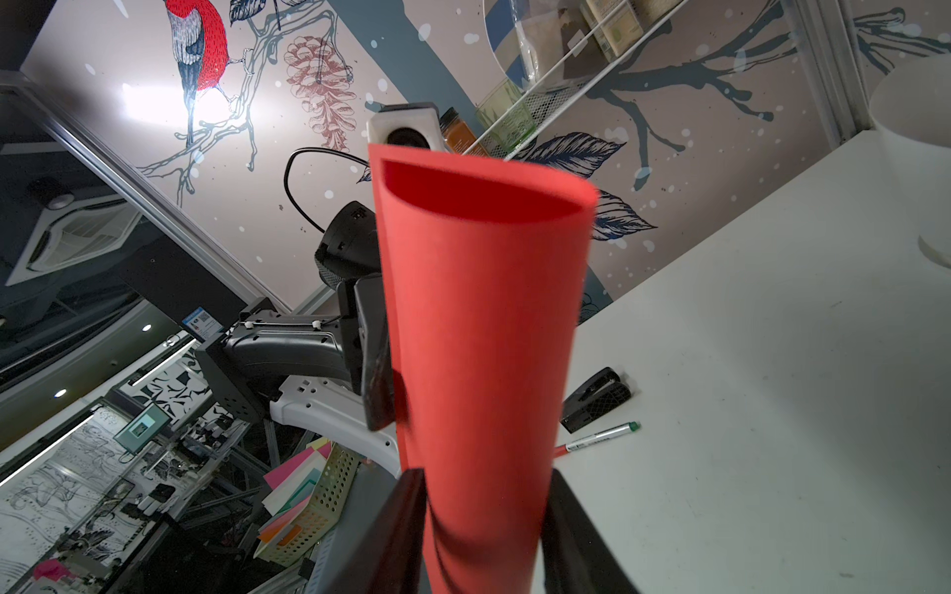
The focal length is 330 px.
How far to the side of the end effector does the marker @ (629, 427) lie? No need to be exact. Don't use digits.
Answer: Right by one hundred ninety-three millimetres
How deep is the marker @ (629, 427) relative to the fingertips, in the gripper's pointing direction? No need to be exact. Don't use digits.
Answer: Two hundred fifty-two millimetres
